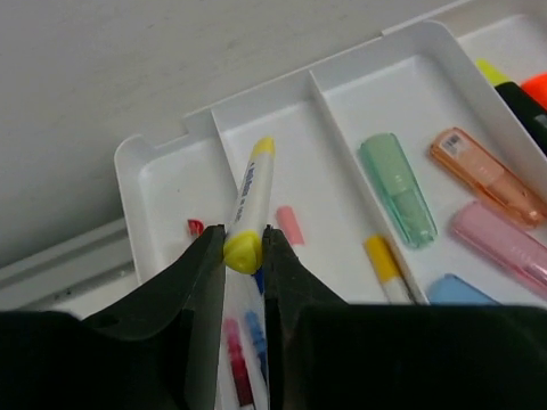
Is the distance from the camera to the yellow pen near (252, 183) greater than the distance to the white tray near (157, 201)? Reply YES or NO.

NO

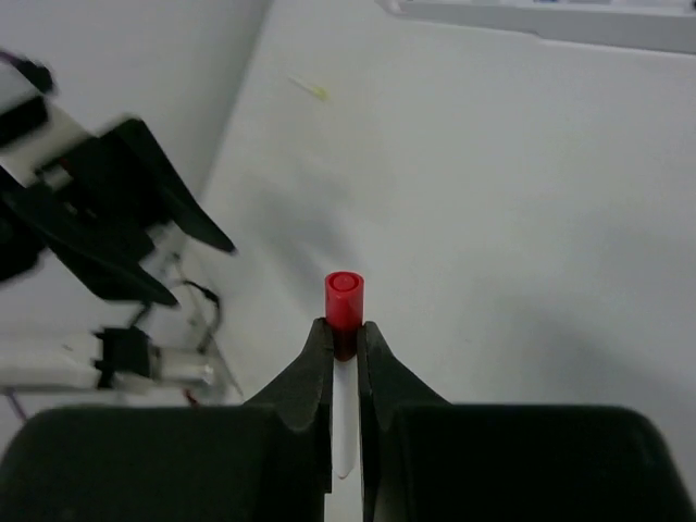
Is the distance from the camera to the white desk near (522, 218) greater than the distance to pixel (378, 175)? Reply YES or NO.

NO

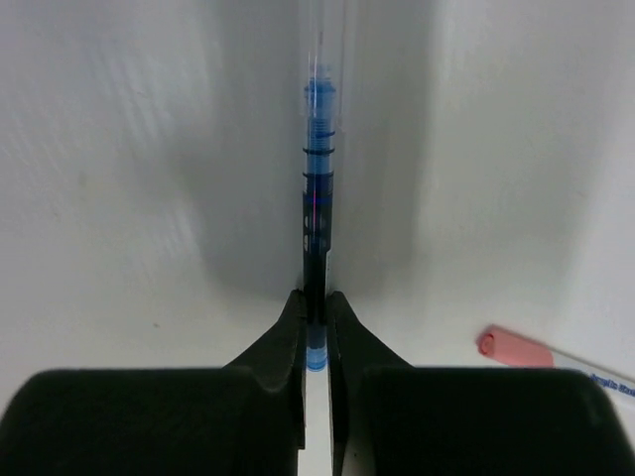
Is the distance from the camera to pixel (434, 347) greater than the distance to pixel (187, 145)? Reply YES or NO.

YES

